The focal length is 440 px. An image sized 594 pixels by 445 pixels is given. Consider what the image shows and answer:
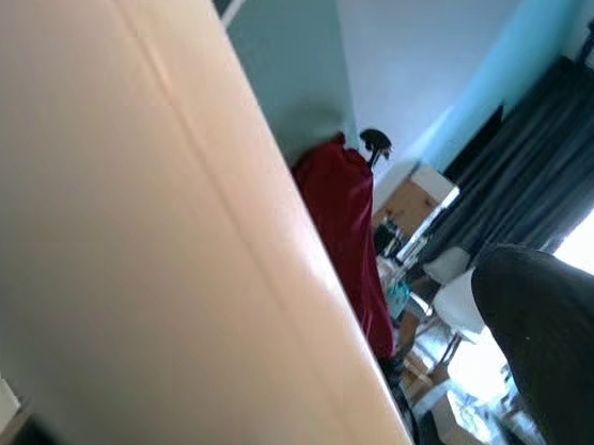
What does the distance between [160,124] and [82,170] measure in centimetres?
1.1

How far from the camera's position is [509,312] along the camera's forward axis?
82 millimetres

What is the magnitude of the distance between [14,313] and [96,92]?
0.028 metres

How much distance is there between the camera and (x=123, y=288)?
0.051 m

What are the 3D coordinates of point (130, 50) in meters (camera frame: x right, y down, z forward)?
(-0.021, -0.022, 0.057)

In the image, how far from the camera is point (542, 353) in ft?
0.237

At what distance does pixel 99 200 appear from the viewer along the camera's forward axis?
54 mm

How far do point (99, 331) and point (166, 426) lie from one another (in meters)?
0.016

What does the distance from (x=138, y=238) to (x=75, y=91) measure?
0.76 inches

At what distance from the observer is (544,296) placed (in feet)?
0.242

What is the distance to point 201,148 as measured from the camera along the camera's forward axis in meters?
0.061

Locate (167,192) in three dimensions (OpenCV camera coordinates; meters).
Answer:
(-0.017, -0.004, 0.057)

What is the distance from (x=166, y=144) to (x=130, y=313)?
2.2cm

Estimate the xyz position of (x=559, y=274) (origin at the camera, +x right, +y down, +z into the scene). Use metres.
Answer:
(0.046, 0.009, 0.074)

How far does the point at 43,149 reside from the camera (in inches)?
2.04

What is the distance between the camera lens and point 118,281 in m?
0.051

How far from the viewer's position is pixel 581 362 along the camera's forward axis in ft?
0.212
